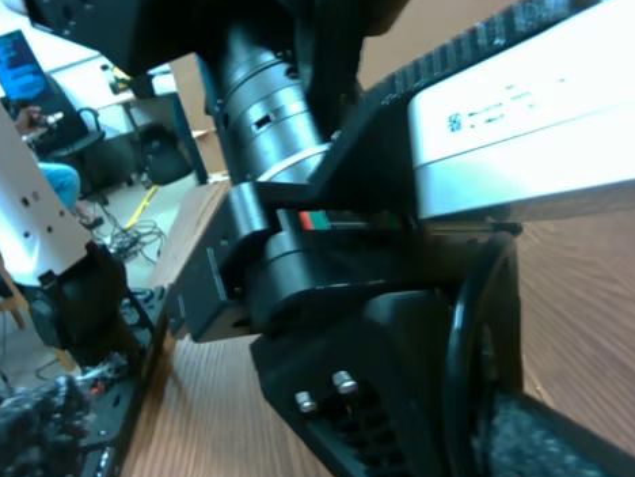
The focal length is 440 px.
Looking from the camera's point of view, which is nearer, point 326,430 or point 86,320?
point 326,430

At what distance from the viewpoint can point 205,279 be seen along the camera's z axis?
0.341ft

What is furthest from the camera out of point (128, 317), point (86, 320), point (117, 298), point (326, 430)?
point (128, 317)

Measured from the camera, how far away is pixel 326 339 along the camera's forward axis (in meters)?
0.108

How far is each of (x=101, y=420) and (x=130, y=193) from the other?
3348 mm

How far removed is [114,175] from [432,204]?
3900 mm

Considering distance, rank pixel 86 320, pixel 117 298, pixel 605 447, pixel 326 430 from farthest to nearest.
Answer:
pixel 117 298
pixel 86 320
pixel 326 430
pixel 605 447

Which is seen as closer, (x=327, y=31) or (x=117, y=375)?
(x=327, y=31)

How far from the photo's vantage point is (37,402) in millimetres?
74

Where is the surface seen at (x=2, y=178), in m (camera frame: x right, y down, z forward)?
(-0.248, -0.047, 0.328)

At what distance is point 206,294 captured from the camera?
0.104 meters

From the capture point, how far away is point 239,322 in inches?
4.43

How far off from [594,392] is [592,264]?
6.60 inches

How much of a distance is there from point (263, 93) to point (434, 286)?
8.0cm

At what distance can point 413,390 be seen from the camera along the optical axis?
0.303 feet

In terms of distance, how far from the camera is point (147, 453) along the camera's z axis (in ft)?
1.265

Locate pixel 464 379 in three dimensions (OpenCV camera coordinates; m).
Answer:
(0.031, 0.030, 0.095)

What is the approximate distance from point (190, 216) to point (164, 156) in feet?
9.822

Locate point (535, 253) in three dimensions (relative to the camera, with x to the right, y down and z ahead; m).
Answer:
(0.242, 0.017, 0.506)

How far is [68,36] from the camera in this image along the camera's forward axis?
16.6 centimetres

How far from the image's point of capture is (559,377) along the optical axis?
1.205 feet

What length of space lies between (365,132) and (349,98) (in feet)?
0.187
